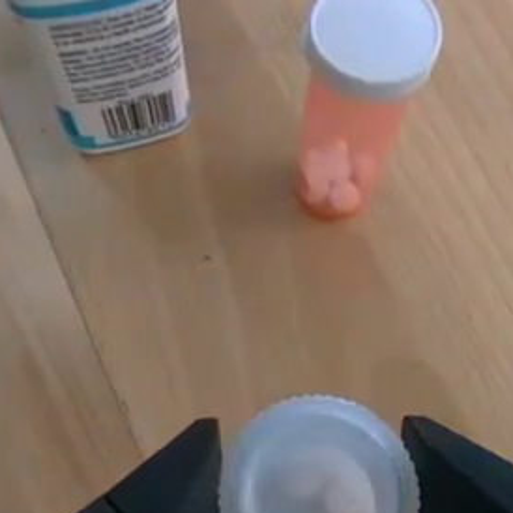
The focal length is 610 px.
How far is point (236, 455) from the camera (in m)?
0.094
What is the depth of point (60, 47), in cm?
13.5
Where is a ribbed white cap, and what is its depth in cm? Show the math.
Location: (373, 38)
Edges: (307, 49), (439, 49)
Span in pixels = 439 - 307 = 132 px
Actual span ≈ 2.5 cm
Depth = focal length · actual span / span in pixels = 610 · 2.5 / 132 = 11.6 cm
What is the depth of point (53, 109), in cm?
17.7
